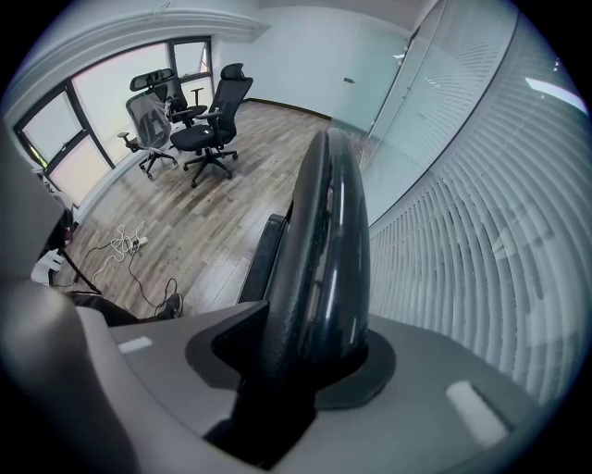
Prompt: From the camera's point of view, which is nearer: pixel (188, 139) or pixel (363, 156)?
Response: Going with pixel (188, 139).

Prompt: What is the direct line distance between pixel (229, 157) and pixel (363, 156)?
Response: My estimate is 2.02 meters.

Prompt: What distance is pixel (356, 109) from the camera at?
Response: I'd say 2.40 meters.

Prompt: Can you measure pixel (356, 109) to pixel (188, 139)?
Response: Around 3.42 meters, point to point.

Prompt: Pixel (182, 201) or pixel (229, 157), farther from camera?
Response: Probably pixel (229, 157).

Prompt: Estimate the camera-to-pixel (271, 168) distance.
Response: Around 1.59 meters.

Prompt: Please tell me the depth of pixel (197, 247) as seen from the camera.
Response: Approximately 1.00 meters.

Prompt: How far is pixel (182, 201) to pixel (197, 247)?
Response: Approximately 0.61 meters.

